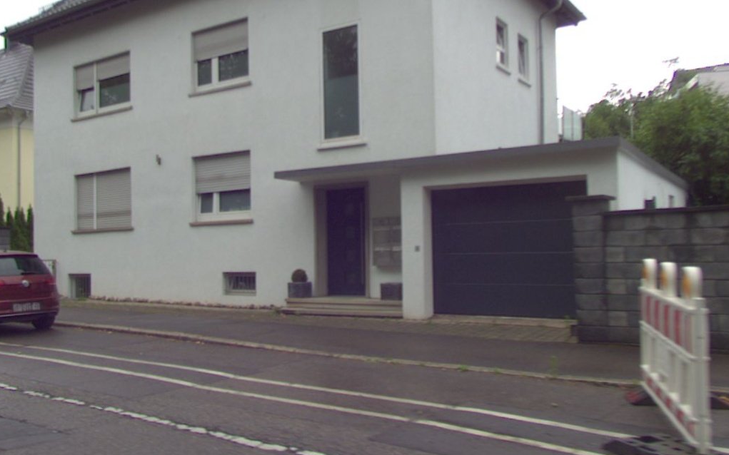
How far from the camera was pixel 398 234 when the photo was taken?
1349 cm

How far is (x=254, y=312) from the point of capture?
1455cm

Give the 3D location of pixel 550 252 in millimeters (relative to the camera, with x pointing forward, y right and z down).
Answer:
(11671, 2928, 399)

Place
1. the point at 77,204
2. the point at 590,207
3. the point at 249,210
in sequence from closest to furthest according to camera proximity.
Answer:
the point at 590,207 < the point at 249,210 < the point at 77,204

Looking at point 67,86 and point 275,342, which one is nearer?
point 275,342

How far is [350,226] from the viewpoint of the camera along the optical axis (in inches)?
567

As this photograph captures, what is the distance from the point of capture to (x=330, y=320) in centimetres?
1275

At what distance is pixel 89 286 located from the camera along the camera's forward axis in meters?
18.6

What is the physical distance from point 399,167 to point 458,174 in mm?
1308

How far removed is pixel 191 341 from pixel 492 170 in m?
5.49

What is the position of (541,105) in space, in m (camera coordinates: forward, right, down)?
(18.56, 4.41, -2.98)

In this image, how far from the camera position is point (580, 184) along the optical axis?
11427 millimetres

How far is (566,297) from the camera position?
11503 millimetres

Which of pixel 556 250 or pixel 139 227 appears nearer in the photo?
pixel 556 250

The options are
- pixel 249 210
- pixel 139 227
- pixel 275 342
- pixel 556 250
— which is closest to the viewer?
pixel 275 342

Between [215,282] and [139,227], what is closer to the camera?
[215,282]

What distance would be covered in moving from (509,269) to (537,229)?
0.77 metres

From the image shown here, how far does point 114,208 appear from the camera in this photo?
17859 millimetres

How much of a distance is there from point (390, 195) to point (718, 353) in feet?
30.0

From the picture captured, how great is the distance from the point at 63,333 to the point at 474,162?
761cm

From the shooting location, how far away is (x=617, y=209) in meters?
9.51

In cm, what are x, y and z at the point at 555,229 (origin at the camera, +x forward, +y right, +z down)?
(1156, 297, 4)

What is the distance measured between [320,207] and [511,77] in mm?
5752
